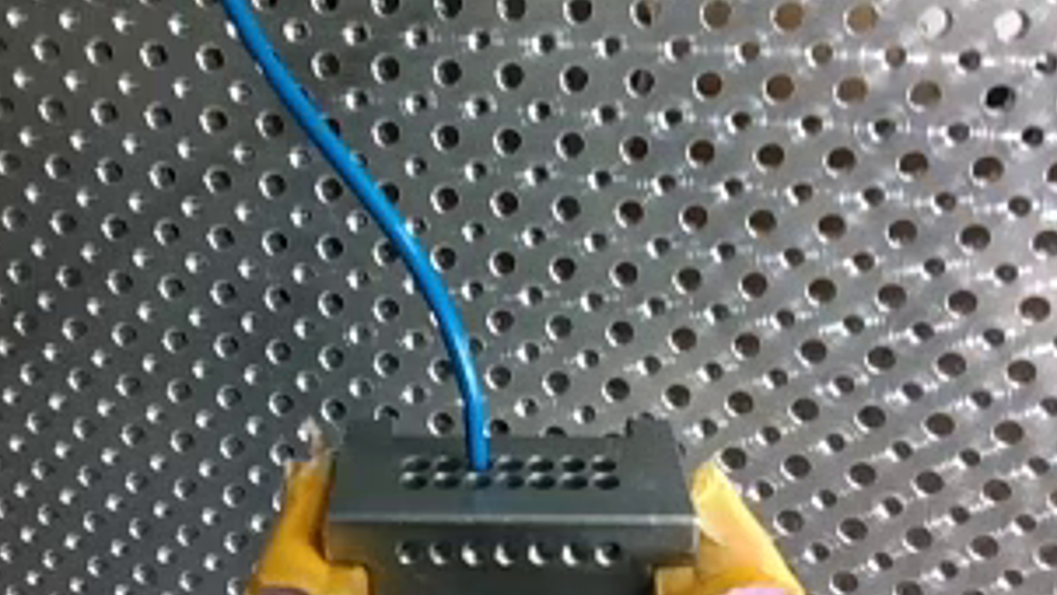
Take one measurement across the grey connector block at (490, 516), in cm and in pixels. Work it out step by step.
True size ≈ 4.3 cm
Opposite edges: (326, 519), (694, 514)
Apparent size = sqrt((694 - 326)^2 + (519 - 514)^2) = 368 px
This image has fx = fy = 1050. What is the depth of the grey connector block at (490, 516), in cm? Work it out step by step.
Depth = focal length * true size / apparent size = 1050 * 4.3 / 368 = 12.3 cm
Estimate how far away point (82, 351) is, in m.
0.392
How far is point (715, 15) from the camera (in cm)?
30.8
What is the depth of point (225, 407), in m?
0.386
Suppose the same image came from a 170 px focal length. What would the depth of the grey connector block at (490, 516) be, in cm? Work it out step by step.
Depth = focal length * true size / apparent size = 170 * 4.3 / 368 = 2.0 cm
